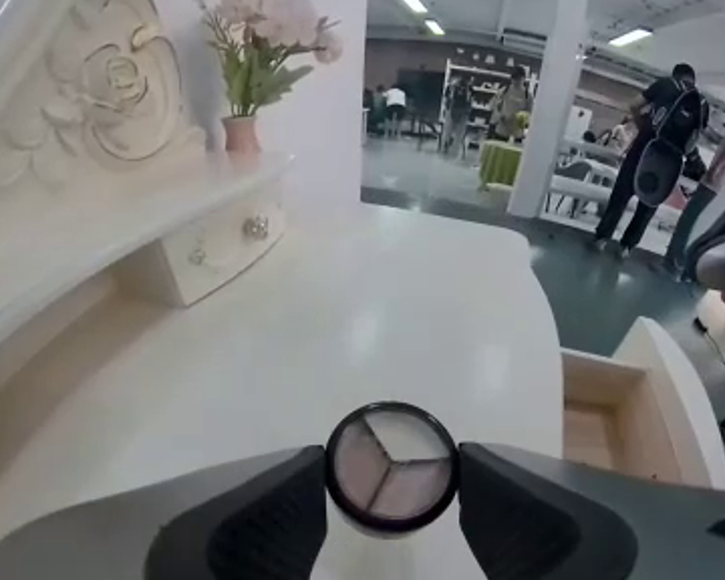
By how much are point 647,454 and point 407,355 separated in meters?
0.298

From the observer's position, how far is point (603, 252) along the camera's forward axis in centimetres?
202.1

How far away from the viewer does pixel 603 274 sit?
1.744m

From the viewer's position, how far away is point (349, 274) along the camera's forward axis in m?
0.299

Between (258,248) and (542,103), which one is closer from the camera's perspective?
(258,248)

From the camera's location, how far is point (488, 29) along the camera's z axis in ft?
9.962

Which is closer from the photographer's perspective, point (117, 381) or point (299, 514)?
point (299, 514)

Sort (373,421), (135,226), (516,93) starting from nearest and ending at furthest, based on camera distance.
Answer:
1. (373,421)
2. (135,226)
3. (516,93)

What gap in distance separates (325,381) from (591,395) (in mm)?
330

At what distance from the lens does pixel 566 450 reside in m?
0.271

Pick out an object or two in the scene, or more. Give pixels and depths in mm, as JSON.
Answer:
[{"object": "small round makeup jar", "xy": [395, 470], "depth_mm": 92}]

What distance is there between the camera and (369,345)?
223 millimetres

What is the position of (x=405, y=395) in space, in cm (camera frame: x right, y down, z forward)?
(2.7, 6.8, 18.7)

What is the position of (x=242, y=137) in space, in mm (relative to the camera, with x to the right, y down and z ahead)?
(-154, -192, 355)

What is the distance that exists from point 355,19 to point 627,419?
101.3cm

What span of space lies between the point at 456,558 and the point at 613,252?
275.1 cm

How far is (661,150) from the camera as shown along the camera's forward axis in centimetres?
135.0

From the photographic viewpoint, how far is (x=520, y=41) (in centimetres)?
299.1
